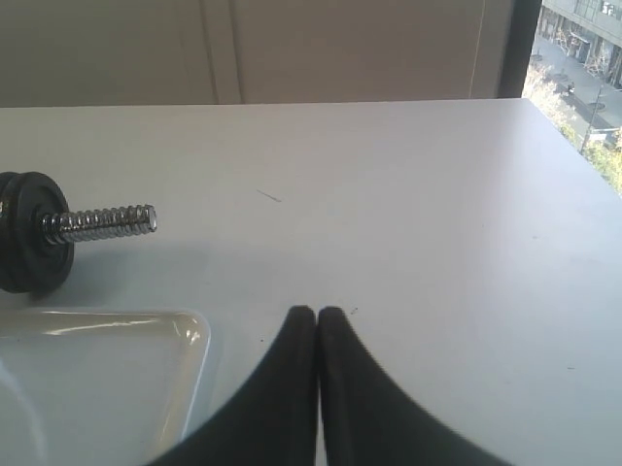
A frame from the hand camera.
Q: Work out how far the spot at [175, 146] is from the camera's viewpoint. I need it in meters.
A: 0.580 meters
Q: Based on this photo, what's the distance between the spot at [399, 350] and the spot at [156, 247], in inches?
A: 8.7 inches
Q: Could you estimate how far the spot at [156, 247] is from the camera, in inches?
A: 16.2 inches
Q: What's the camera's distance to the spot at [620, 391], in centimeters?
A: 28.5 centimeters
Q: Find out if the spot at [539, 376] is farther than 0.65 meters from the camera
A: nope
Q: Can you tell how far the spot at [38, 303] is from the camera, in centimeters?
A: 35.3 centimeters
